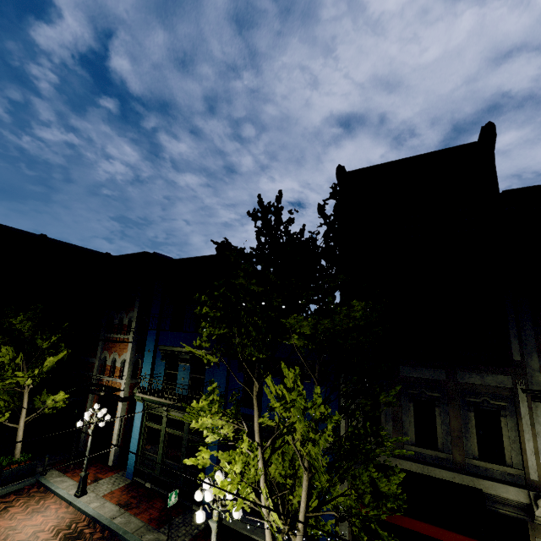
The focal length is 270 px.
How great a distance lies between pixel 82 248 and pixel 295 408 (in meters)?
24.4

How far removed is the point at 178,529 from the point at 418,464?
900cm

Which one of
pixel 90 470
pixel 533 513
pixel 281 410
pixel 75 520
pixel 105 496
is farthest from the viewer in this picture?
pixel 90 470

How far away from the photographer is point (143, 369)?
14633 millimetres

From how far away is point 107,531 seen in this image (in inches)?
396

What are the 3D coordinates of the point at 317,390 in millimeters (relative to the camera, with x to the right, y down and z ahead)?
(1043, 2677, 6012)

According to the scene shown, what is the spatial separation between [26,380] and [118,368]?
4.30 m

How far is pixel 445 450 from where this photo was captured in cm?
823

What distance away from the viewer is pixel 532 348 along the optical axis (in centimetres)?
772

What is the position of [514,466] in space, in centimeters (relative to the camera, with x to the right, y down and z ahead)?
(672, 539, 745)

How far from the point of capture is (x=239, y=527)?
10.4m

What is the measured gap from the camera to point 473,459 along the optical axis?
7.84 m

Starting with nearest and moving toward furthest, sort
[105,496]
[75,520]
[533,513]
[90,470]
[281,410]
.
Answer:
[281,410], [533,513], [75,520], [105,496], [90,470]

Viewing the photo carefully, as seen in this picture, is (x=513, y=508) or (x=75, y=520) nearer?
(x=513, y=508)

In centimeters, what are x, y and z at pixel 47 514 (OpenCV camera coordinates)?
(-886, 970, 1076)

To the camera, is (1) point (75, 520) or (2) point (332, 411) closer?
(2) point (332, 411)

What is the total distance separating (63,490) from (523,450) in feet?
57.3

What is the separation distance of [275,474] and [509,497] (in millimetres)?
6140

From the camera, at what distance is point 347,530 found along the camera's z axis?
8844mm

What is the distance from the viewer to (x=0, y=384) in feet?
39.7

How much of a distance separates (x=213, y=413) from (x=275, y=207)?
17.9 feet

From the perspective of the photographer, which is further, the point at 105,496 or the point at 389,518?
the point at 105,496

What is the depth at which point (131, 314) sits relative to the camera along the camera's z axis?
54.9 feet
